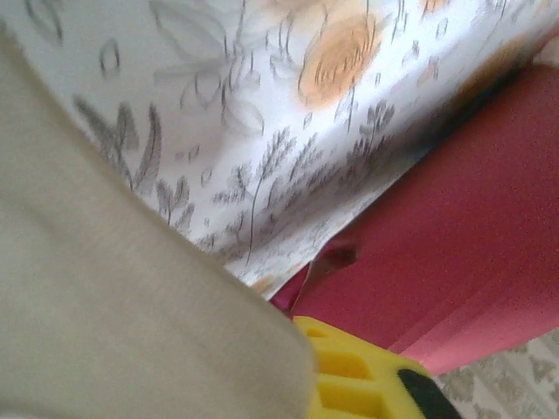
Which one's further back, pixel (300, 47) or pixel (440, 133)? Pixel (440, 133) lies farther out.
depth from camera for pixel (274, 75)
Report lengths in centimetres. A rough figure will do. Roughly 8 centimeters from the viewpoint.
Which is closer to where the photo was taken from, pixel (85, 250) or pixel (343, 147)? That's pixel (85, 250).
Please report the distance between the lens and pixel (442, 294). Report lengths in centimetres. A rough figure will do. Its depth is about 13 centimeters.
